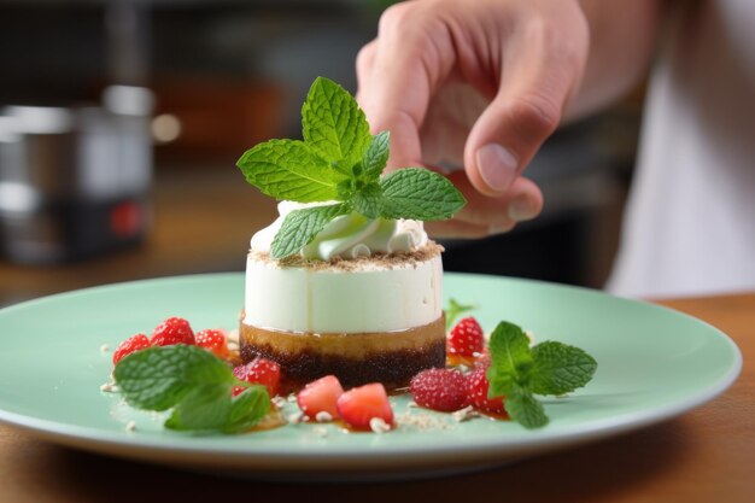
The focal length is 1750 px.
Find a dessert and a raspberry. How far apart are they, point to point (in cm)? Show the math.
Dessert: at (344, 255), depth ~ 61.7 cm
Raspberry: at (439, 390), depth ~ 56.6 cm
Gap across the image ~ 5.4 cm
Depth gap = 61.7 - 56.6 = 5.1 cm
Distance = sqrt(gap across the image**2 + depth gap**2) = sqrt(5.4**2 + 5.1**2) = 7.4 cm
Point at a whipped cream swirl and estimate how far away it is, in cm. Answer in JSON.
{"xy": [349, 235], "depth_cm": 61.4}
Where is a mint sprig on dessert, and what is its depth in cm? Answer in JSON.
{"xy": [340, 171], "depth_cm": 60.1}
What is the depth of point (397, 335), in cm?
61.8
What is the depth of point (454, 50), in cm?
71.7
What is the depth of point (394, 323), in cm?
61.9
